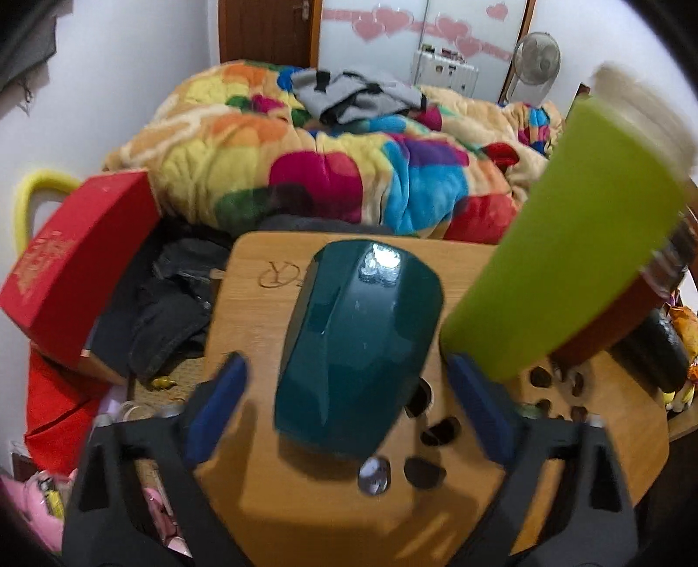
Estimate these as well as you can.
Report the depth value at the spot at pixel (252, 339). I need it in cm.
15.9 centimetres

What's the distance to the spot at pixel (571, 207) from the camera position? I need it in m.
0.063 metres

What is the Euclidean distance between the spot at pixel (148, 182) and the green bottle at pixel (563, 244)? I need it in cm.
43.7 centimetres

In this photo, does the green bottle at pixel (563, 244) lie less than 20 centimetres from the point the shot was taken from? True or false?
true

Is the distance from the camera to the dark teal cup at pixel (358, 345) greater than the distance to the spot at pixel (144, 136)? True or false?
false

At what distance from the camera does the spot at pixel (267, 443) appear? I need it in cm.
12.2 centimetres

